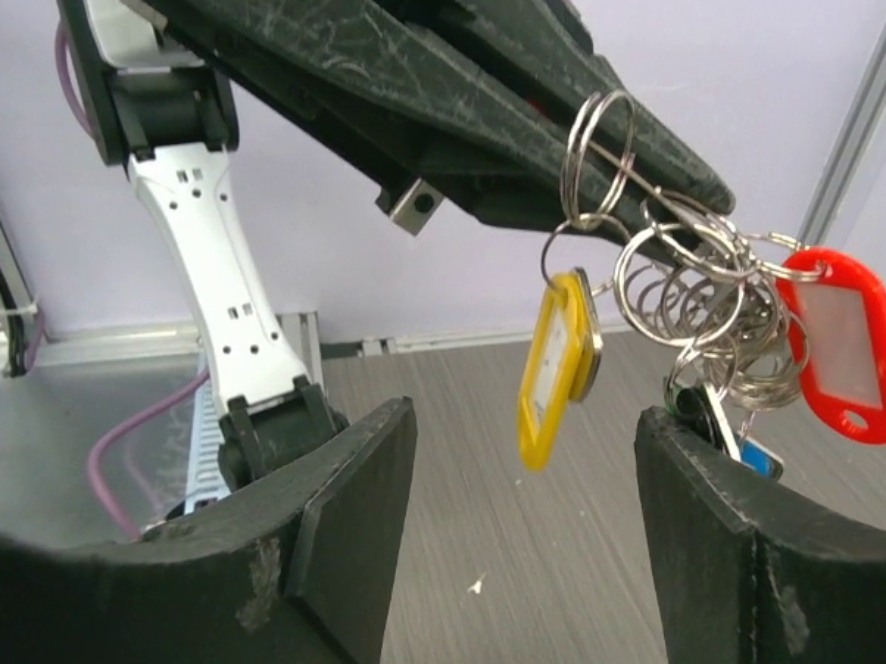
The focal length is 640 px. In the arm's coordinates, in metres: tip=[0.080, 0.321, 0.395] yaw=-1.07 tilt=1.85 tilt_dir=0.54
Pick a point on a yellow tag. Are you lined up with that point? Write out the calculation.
Yellow tag: at (562, 364)
Going straight down, the gripper lands at: (522, 419)
Gap right in the picture: about 0.005 m
Gap up in the picture: about -0.014 m (measured parallel to the ground, though from here the point appears above the landing spot)
Picture right, in the arm's axes = (cos(yaw), sin(yaw)) = (cos(-1.07), sin(-1.07)) = (0.480, -0.877)
Picture up, in the arm's axes = (-sin(yaw), cos(yaw)) = (0.877, 0.480)
Move = gap right * picture right + gap up * picture up = 0.005 * (0.480, -0.877) + (-0.014) * (0.877, 0.480) = (-0.010, -0.011) m
New position = tip + move = (0.080, 0.321) + (-0.010, -0.011) = (0.070, 0.310) m
Length of the move = sqrt((-0.010)^2 + (-0.011)^2) = 0.015 m
Lined up (within 0.02 m)? 0.015 < 0.02, so yes
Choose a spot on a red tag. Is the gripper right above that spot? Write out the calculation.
Red tag: at (852, 371)
Going straight down, the gripper lands at: (522, 419)
Gap right in the picture: about 0.061 m
Gap up in the picture: about -0.015 m (measured parallel to the ground, though from here the point appears above the landing spot)
Picture right, in the arm's axes = (cos(yaw), sin(yaw)) = (cos(-1.07), sin(-1.07)) = (0.480, -0.877)
Picture up, in the arm's axes = (-sin(yaw), cos(yaw)) = (0.877, 0.480)
Move = gap right * picture right + gap up * picture up = 0.061 * (0.480, -0.877) + (-0.015) * (0.877, 0.480) = (0.016, -0.061) m
New position = tip + move = (0.080, 0.321) + (0.016, -0.061) = (0.096, 0.260) m
Length of the move = sqrt(0.016^2 + (-0.061)^2) = 0.063 m
Lined up (within 0.02 m)? 0.063 >= 0.02, so no
